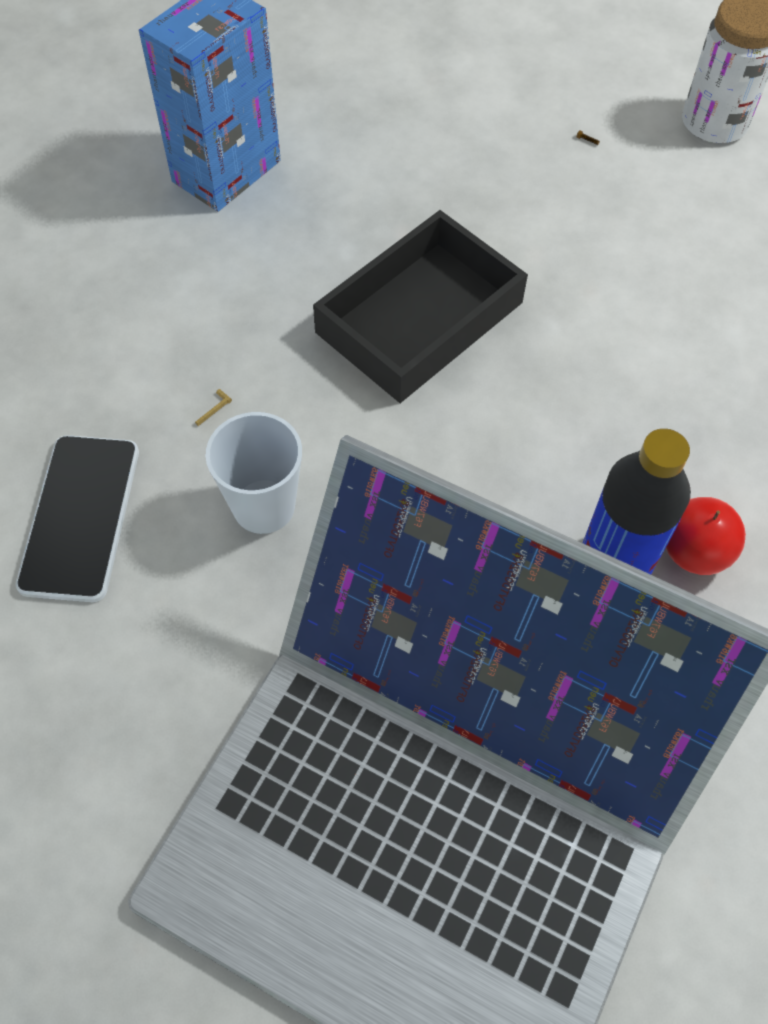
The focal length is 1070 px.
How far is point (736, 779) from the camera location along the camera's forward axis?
29.83 inches

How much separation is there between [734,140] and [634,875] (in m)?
0.72

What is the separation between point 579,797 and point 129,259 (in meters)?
0.62

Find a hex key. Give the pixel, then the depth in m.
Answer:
[215,408], 0.899 m

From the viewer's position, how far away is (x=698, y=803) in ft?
2.46

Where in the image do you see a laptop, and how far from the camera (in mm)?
[453,765], 748 mm

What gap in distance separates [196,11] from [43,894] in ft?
2.30

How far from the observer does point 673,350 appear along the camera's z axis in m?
0.94

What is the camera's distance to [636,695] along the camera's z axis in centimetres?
68.1

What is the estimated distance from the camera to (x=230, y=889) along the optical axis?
707mm

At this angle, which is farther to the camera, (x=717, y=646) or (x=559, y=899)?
(x=559, y=899)

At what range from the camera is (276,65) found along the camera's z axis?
3.643 feet

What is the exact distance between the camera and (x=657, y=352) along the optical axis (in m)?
0.94

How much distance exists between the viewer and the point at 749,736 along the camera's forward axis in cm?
77.3

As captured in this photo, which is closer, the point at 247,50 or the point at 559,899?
the point at 559,899

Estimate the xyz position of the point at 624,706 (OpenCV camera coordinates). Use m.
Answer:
(0.155, 0.125, 0.688)

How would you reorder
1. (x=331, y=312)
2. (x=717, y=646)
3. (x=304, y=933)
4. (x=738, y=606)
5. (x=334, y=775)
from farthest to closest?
(x=331, y=312)
(x=738, y=606)
(x=334, y=775)
(x=304, y=933)
(x=717, y=646)

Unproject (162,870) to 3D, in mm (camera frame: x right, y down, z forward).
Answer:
(-148, 239, 713)

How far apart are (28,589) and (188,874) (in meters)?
0.25
